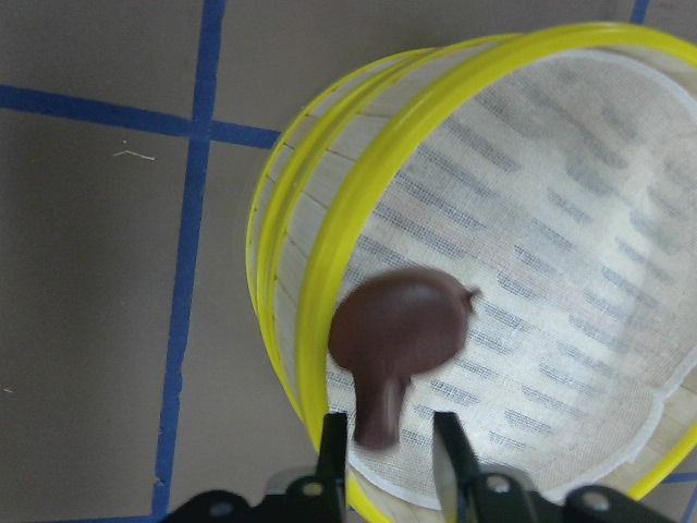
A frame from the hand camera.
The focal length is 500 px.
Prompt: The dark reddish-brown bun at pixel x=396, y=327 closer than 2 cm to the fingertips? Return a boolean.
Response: false

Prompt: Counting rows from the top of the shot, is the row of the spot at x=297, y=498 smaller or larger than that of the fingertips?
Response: larger

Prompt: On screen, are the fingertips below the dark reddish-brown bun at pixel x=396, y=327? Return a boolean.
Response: true

